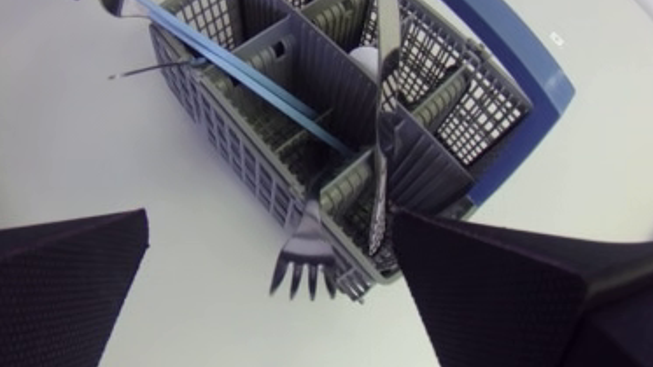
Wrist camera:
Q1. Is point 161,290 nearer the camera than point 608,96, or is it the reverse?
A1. Point 161,290

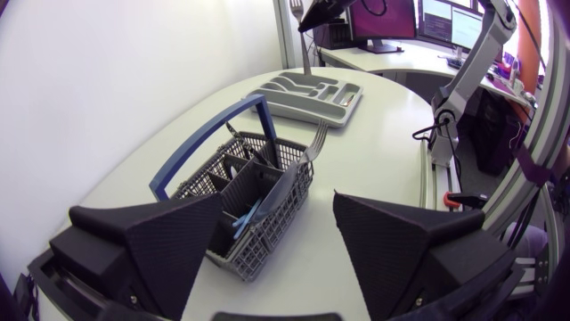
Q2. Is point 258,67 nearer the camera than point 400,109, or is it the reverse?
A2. Point 400,109

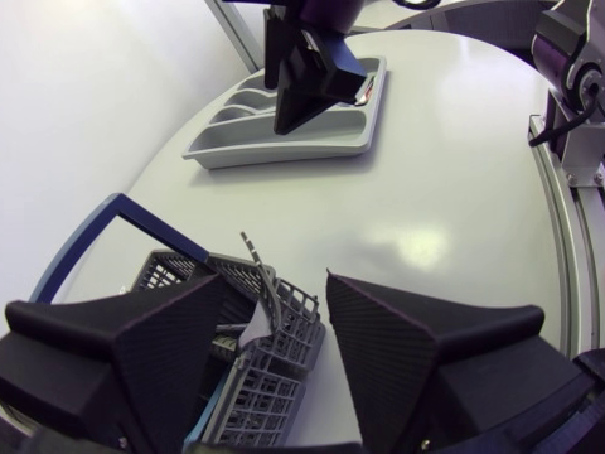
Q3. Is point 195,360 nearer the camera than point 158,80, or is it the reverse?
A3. Point 195,360

